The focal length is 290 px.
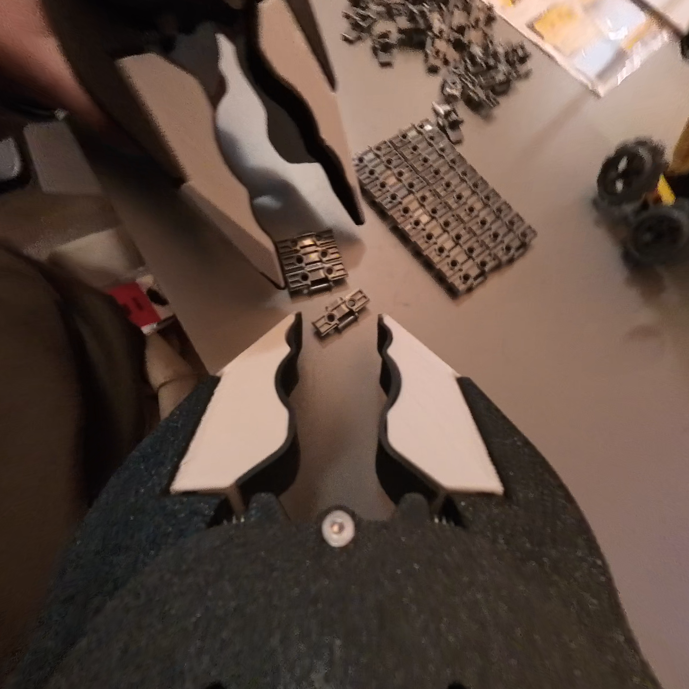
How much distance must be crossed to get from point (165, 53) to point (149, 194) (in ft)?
0.306

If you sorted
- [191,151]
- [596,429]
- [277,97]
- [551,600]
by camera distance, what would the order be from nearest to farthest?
[551,600] → [191,151] → [277,97] → [596,429]

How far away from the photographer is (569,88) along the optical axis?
0.788 ft

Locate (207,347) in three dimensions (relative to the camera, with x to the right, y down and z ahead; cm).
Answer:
(-8.0, 0.2, 16.9)

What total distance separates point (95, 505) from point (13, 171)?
373mm

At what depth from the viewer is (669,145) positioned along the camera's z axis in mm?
235

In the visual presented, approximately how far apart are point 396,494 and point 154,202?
8.65 inches

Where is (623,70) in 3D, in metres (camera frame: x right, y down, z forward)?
(0.242, -0.237, 0.250)

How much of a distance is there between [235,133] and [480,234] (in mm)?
184

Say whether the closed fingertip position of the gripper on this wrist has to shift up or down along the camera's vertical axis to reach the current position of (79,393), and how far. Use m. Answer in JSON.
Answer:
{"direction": "down", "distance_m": 0.041}

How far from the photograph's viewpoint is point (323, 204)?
198 millimetres

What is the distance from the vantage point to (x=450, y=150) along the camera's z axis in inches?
8.15

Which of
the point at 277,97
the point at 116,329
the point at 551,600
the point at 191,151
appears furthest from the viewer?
the point at 116,329

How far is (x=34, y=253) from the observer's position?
25.5 cm

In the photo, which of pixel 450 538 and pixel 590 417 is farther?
pixel 590 417

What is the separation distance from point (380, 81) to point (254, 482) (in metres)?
0.290

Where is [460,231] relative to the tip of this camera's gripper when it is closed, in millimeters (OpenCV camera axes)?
(78, -61, 41)

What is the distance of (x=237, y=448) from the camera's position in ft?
0.231

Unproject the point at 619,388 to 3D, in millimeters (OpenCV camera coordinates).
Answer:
(175, 28, 184)

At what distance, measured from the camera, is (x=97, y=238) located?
0.955ft

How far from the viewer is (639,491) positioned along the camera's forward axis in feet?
0.559

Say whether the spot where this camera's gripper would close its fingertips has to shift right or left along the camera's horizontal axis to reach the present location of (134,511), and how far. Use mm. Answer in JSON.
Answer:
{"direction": "left", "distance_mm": 42}

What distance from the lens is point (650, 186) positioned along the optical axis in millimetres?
186

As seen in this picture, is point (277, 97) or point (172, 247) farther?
point (172, 247)

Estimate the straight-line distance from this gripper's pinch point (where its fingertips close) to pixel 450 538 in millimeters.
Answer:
114

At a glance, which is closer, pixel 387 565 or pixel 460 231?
pixel 387 565

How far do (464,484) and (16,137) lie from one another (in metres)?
0.456
